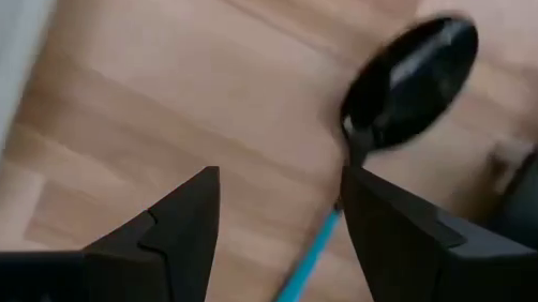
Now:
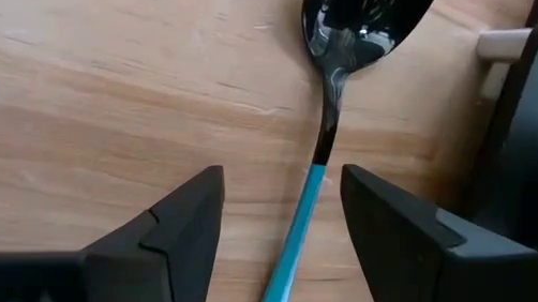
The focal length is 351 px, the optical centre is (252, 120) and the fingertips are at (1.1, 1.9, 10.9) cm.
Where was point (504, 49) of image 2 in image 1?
[513, 157]
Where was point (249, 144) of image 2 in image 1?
[288, 187]
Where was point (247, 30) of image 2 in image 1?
[301, 113]
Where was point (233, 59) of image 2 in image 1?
[288, 130]
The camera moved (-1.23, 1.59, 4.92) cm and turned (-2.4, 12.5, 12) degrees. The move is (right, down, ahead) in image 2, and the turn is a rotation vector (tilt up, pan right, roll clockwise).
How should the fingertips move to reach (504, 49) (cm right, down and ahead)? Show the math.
Same point in image 1: (513, 157)
Lens distortion: small
Corrected for the turn = (513, 157) rotated by (2.4, -12.5, -12) degrees = (410, 98)
Shift in x = 410 - 504 = -94 px
Pixels from centre = 410 - 252 = 158 px
Depth = (focal length * move right - pixels from centre * move ahead) / shift = (351 * (-1.23) - 158 * 4.92) / (-94) = (-431.73 - 777.36) / (-94) = -1209.09 / (-94) = 12.9 cm
Right of the camera = (x - centre x) * depth / focal length = (504 - 252) * 12.9 / 351 = 9.3 cm
Down from the camera = (y - centre y) * depth / focal length = (49 - 120) * 12.9 / 351 = -2.6 cm
Offset = (right, down, depth) - fingertips = (9.3, -2.6, 12.9) - (1.1, 1.9, 10.9) = (8.2, -4.5, 2.0) cm
Would closing now pinch that exact spot? no
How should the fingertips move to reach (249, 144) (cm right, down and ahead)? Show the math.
Same point in image 1: (288, 187)
Lens distortion: small
Corrected for the turn = (288, 187) rotated by (2.4, -12.5, -12) degrees = (223, 171)
Shift in y = 171 - 144 = 27 px
Pixels from centre = 171 - 120 = 51 px
Depth = (focal length * move down - pixels from centre * move ahead) / shift = (351 * 1.59 - 51 * 4.92) / 27 = (558.09 - 250.92) / 27 = 307.17 / 27 = 11.4 cm
Right of the camera = (x - centre x) * depth / focal length = (249 - 252) * 11.4 / 351 = -0.1 cm
Down from the camera = (y - centre y) * depth / focal length = (144 - 120) * 11.4 / 351 = 0.8 cm
Offset = (right, down, depth) - fingertips = (-0.1, 0.8, 11.4) - (1.1, 1.9, 10.9) = (-1.2, -1.1, 0.5) cm
Would closing now pinch that exact spot? maybe
